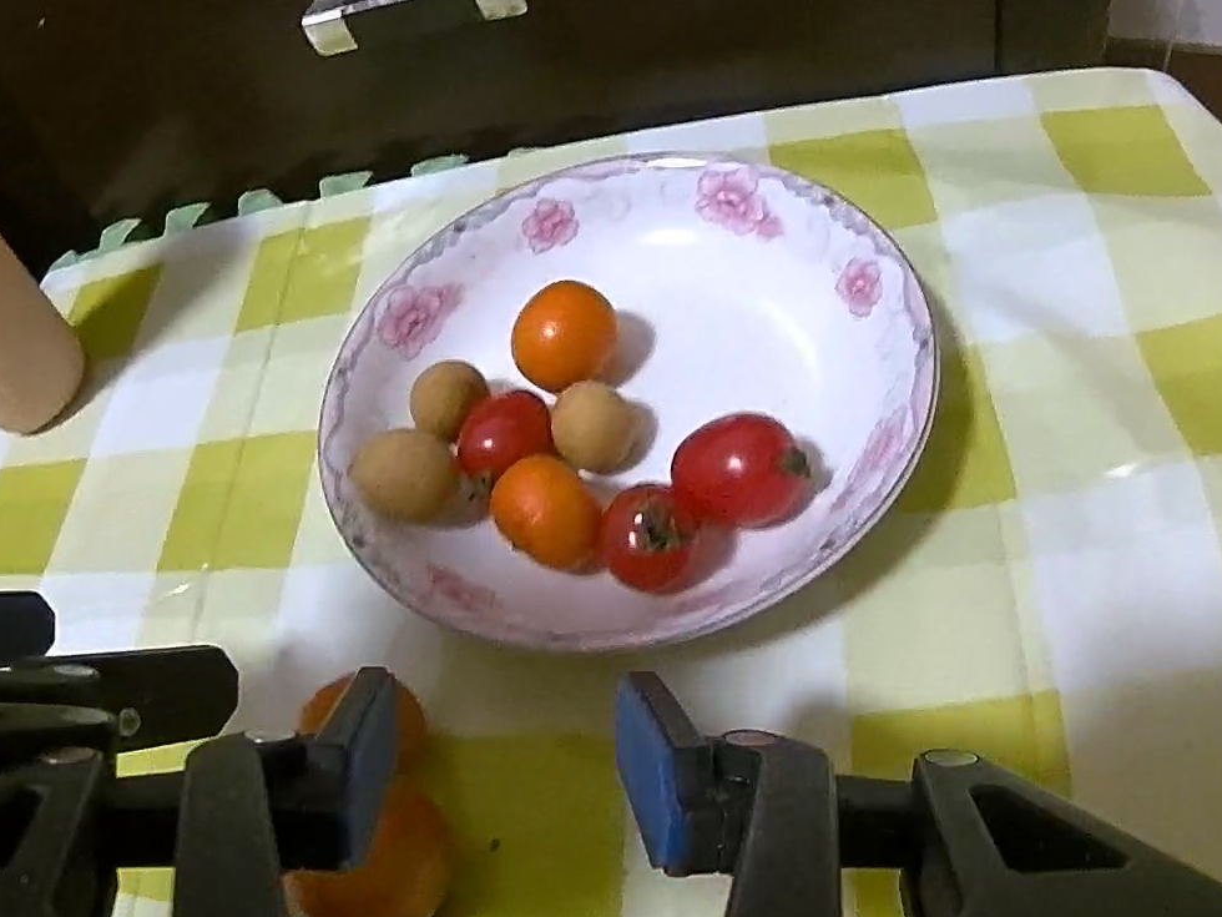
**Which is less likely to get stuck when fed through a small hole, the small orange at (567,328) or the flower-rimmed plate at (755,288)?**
the small orange

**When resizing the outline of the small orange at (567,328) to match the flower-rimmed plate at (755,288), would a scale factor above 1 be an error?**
no

